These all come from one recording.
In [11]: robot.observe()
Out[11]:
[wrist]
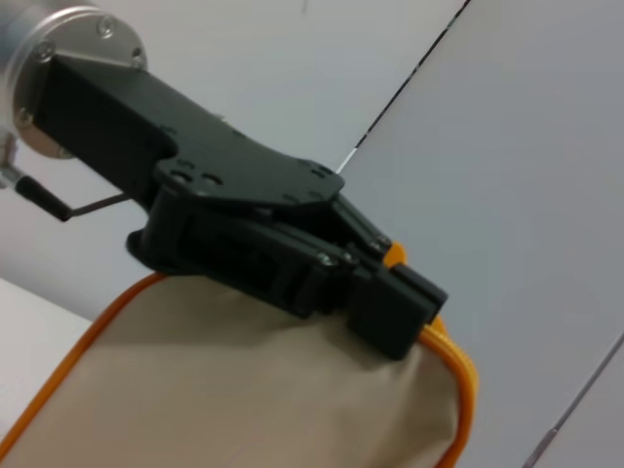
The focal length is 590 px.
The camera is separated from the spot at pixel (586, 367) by 45.9 centimeters.
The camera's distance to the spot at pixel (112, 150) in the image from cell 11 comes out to 17.3 centimeters.
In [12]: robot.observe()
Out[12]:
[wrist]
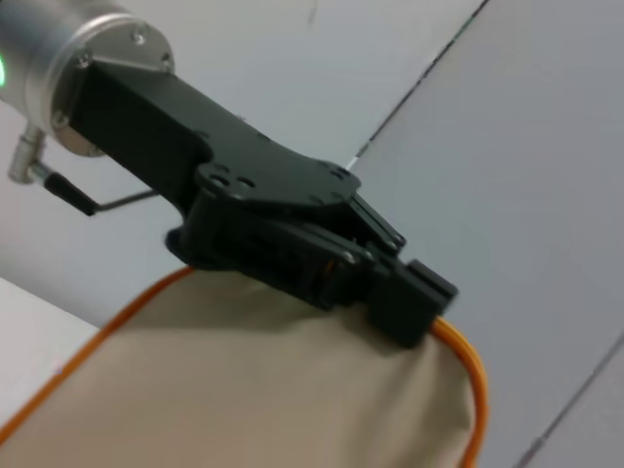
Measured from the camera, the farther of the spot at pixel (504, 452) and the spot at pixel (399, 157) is the spot at pixel (399, 157).
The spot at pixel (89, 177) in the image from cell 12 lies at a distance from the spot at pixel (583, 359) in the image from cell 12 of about 48.4 centimeters.
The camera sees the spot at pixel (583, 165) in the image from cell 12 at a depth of 54.5 centimeters.
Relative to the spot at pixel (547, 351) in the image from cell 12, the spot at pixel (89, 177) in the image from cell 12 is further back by 10.9 centimeters.
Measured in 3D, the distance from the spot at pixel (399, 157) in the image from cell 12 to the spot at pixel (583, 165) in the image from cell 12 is 20.5 centimeters.
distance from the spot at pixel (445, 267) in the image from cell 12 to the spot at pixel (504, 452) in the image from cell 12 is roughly 17.9 centimeters
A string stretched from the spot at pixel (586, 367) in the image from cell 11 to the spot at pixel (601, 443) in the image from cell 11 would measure 5.6 centimeters.
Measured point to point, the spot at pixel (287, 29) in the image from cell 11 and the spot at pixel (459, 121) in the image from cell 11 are 20.9 centimeters apart.
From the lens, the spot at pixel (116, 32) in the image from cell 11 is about 20.1 centimeters away.
